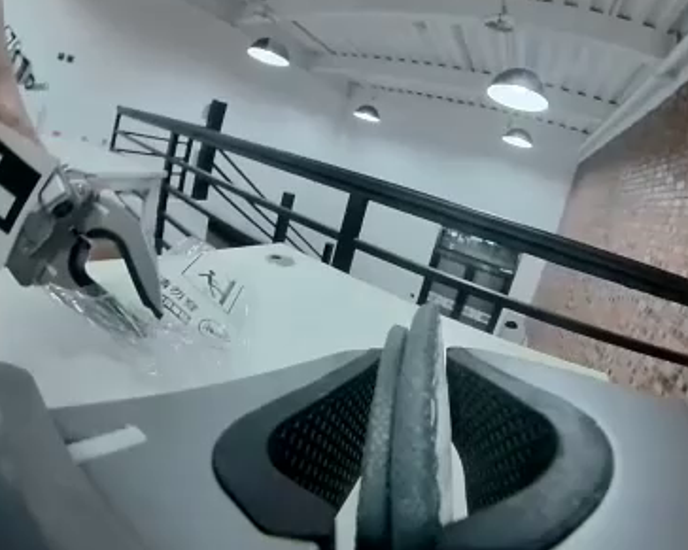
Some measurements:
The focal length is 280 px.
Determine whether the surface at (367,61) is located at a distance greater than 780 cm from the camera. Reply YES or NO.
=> NO
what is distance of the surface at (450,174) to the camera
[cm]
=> 513.3 cm
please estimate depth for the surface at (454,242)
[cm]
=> 563.1 cm
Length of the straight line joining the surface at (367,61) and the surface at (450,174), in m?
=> 2.743 m
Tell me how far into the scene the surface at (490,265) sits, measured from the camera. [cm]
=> 544.3 cm
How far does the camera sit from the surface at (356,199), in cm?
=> 95.6 cm
